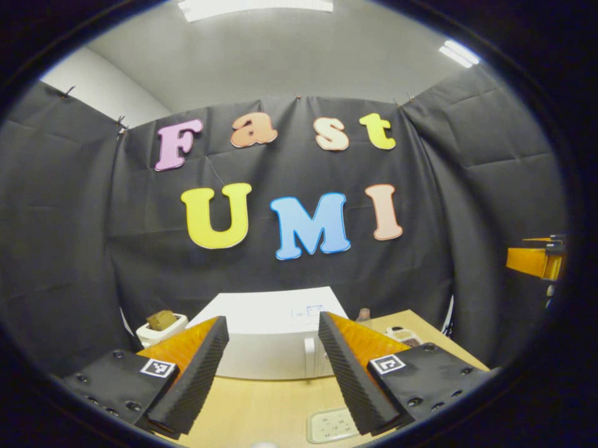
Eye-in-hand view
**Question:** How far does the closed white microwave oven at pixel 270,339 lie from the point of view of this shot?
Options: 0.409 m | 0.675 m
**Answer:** 0.409 m

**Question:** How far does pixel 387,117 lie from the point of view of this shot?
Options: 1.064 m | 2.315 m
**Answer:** 1.064 m

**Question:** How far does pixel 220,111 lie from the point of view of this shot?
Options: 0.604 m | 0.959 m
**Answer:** 0.959 m

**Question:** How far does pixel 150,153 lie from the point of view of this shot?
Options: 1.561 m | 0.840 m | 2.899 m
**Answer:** 0.840 m

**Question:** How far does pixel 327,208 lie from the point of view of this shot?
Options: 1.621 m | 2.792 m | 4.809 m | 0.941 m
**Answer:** 0.941 m

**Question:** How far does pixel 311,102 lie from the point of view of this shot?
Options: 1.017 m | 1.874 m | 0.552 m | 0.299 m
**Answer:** 1.017 m

